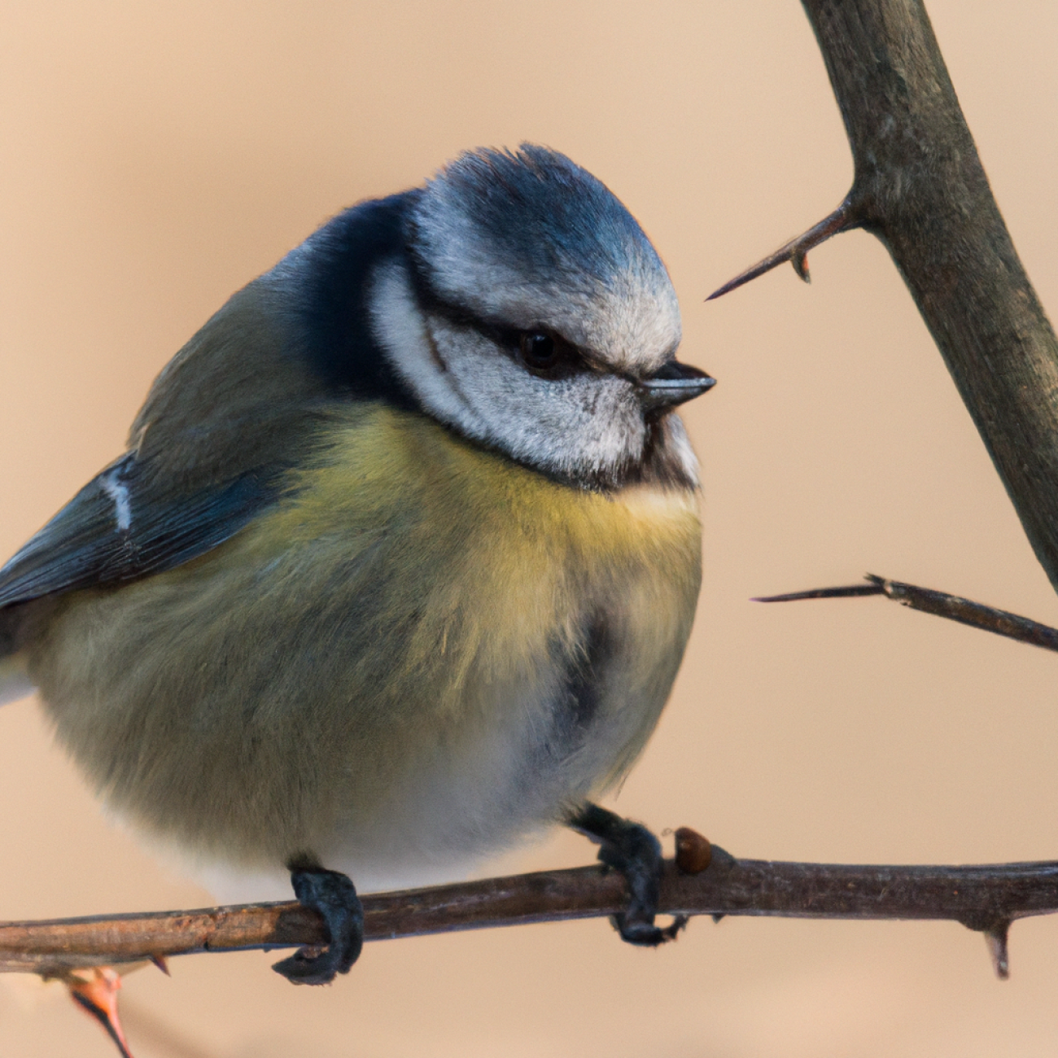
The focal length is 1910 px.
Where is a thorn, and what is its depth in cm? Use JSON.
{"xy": [797, 247], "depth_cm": 17.6}
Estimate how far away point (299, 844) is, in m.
0.216
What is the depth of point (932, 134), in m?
0.170
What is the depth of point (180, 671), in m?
0.217
